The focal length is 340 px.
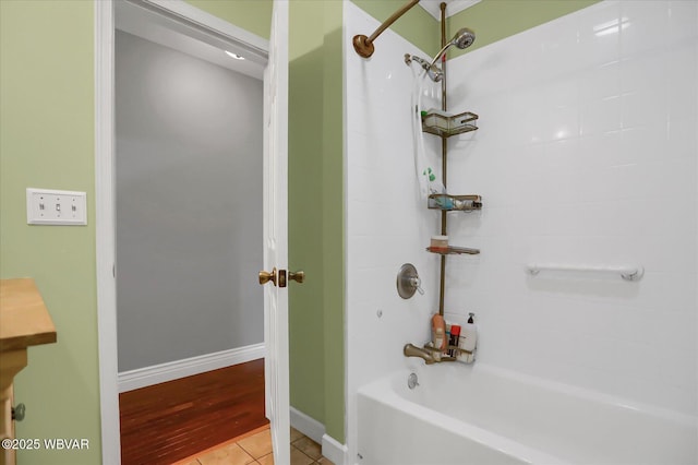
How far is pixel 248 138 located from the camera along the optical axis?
3.01 meters

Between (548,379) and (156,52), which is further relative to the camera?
(156,52)

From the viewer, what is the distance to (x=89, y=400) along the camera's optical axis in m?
1.19

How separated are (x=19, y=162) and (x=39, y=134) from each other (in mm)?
108

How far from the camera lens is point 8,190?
106 centimetres

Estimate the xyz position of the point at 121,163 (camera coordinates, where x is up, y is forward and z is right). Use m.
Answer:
(0.49, 2.37, -1.61)

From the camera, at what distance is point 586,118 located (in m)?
1.57

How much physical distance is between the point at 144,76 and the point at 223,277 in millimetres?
1629

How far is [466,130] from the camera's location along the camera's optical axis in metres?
1.90

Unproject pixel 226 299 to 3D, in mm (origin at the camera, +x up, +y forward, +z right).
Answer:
(-573, 2867, -1048)

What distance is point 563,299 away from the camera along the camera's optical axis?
5.32 feet

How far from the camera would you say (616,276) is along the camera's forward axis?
148cm

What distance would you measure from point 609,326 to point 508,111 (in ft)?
3.78

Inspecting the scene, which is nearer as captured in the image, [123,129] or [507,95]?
[507,95]

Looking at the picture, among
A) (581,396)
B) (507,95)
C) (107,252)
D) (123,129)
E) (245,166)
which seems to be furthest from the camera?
(245,166)

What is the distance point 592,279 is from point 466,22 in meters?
1.57

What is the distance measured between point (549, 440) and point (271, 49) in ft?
7.23

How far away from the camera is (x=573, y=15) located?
1.59 metres

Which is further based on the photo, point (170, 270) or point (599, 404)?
point (170, 270)

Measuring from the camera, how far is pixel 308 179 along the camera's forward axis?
1.88 m

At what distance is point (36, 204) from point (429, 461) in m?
1.64

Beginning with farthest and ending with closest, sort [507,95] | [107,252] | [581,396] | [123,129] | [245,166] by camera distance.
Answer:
[245,166], [123,129], [507,95], [581,396], [107,252]

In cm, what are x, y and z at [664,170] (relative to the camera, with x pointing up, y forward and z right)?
(25, 138, 130)
